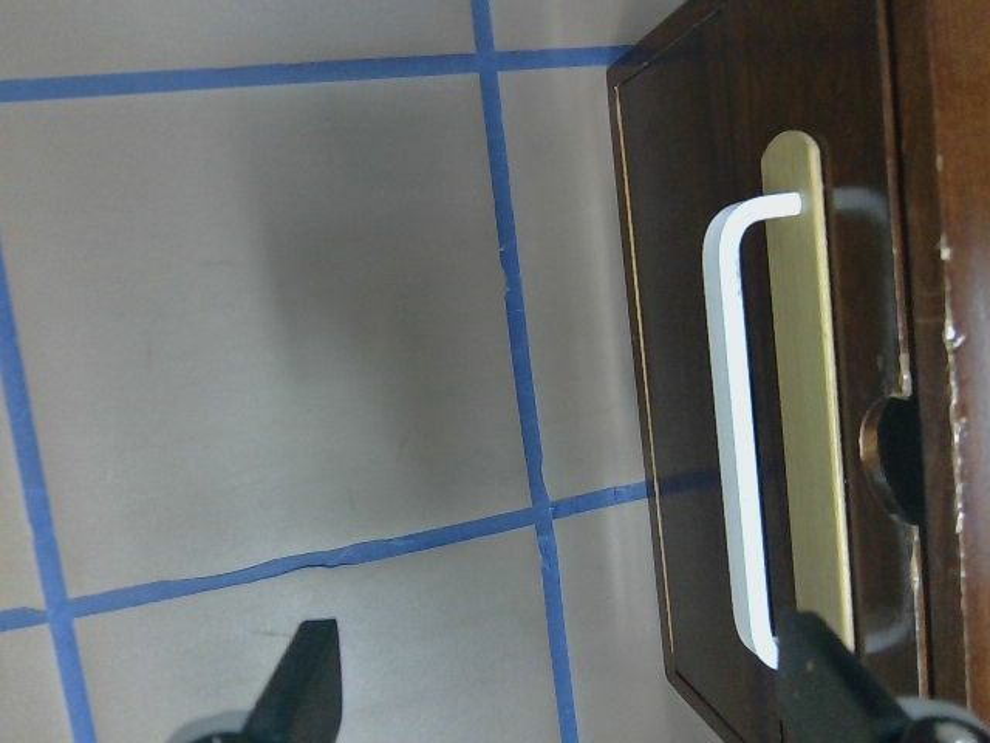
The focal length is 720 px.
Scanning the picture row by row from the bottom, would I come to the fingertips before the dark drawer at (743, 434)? Yes.
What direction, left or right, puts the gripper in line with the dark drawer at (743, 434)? My answer: right.
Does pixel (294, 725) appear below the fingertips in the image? Yes.
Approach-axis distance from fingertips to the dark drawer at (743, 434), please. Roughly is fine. Around 0.09 m to go.
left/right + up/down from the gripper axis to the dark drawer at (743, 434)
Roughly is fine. The gripper should go 0.07 m right and 0.03 m up.
